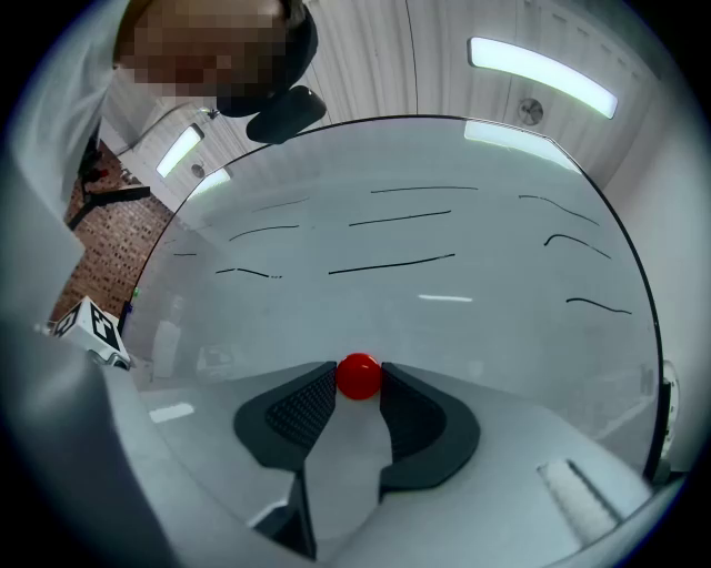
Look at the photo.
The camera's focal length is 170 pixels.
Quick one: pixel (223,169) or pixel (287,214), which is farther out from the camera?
pixel (223,169)
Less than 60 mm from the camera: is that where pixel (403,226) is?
nope
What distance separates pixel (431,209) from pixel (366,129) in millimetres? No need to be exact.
297 mm
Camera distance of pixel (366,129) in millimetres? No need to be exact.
286 mm
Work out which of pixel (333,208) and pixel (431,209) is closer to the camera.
pixel (431,209)
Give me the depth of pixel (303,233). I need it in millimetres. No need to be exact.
170 mm
